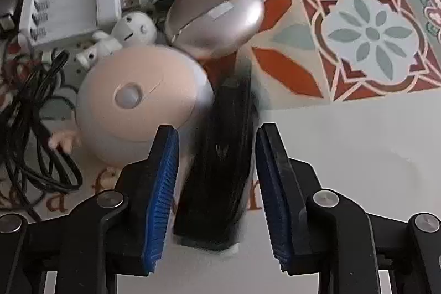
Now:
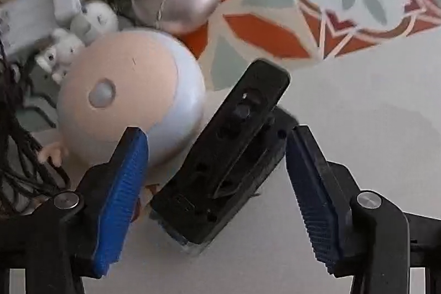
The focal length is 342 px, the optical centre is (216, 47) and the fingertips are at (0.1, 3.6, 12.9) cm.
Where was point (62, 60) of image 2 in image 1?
[100, 59]
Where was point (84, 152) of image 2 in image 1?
[101, 147]
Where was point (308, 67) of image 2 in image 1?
[319, 105]
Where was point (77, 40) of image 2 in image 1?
[117, 44]
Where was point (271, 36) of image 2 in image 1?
[291, 73]
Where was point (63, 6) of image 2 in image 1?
[106, 10]
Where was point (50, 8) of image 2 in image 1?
[92, 9]
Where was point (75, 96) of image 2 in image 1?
[99, 94]
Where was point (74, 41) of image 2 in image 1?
[115, 45]
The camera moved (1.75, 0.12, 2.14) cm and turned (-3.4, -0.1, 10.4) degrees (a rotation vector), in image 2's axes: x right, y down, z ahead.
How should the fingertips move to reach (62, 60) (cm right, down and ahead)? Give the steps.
Match in image 1: (100, 59)
Lens distortion: too large to triangulate
Depth ≈ 17.0 cm
Right of the camera ≈ -8.2 cm
Down from the camera ≈ 0.7 cm
Offset = (right, down, depth) − fingertips = (-8.2, 0.7, 17.0) − (0.1, 3.6, 12.9) = (-8.3, -2.9, 4.1) cm
Between the fingers? no
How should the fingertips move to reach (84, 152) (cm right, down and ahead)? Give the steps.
Match in image 1: (101, 147)
Lens distortion: too large to triangulate
Depth ≈ 13.0 cm
Right of the camera ≈ -5.5 cm
Down from the camera ≈ 4.4 cm
Offset = (right, down, depth) − fingertips = (-5.5, 4.4, 13.0) − (0.1, 3.6, 12.9) = (-5.6, 0.8, 0.1) cm
Between the fingers? no
